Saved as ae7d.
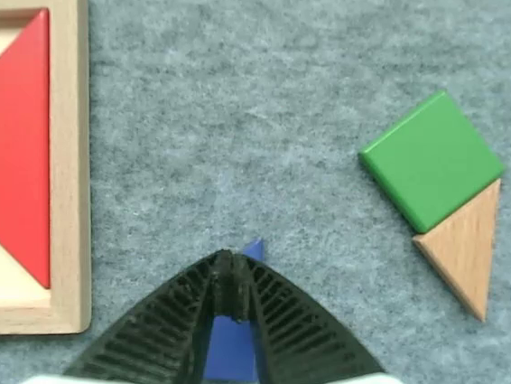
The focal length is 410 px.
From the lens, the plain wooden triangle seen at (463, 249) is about 13.4 cm away.
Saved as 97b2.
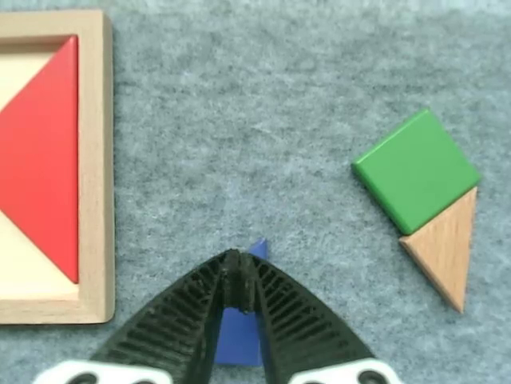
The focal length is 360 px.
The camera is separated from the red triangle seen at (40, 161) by 13.6 cm.
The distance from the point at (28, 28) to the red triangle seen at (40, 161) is 5.1 cm.
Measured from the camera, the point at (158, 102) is 14.6 cm away.
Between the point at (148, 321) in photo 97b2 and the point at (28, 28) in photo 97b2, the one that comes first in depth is the point at (148, 321) in photo 97b2.
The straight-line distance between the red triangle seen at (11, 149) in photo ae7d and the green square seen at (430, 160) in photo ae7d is 14.0 cm.
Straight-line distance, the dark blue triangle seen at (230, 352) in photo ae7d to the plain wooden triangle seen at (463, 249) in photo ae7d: 8.3 cm.
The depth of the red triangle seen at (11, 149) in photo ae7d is 13.7 cm.
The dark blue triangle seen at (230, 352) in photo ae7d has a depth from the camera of 13.4 cm.
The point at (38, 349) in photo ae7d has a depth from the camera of 14.6 cm.
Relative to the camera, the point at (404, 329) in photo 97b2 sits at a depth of 14.2 cm.
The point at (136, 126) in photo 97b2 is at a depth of 14.6 cm.
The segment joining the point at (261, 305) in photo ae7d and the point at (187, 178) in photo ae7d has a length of 6.0 cm.
